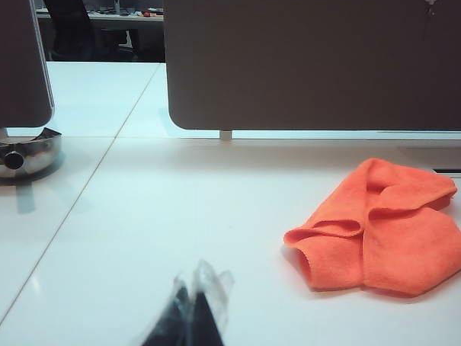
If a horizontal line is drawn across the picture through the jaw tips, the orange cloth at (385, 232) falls above it.
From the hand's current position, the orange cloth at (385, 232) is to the right.
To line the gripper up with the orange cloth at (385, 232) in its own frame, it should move 18.0 cm right and 16.6 cm down.
